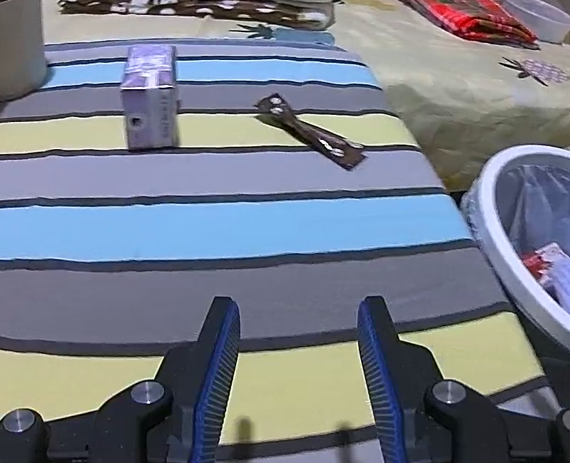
**Question:** Give the depth of the bed near (486, 80) relative to the camera. I need it in inches. Tell me briefly.
**Answer:** Estimated at 25.5 inches.

**Question:** Can you tell how far pixel (493, 41) is from the camera? I need it in inches. Tell me briefly.
**Answer:** Approximately 31.5 inches.

**Question:** Please compute the straight-line distance between the small purple carton near (149, 109) and the brown-banded cup near (1, 23). I need it in inches. Tell me briefly.
**Answer:** Approximately 6.5 inches.

**Question:** How far off is the brown wrapper near (312, 141) from whoever took this picture? I need it in inches. Answer in a sentence.
**Answer:** The brown wrapper near (312, 141) sits about 12.5 inches away.

**Question:** Estimate the true distance between the brown wrapper near (312, 141) and the bed near (486, 80). I need it in inches. Tell me briefly.
**Answer:** Roughly 19.4 inches in a straight line.

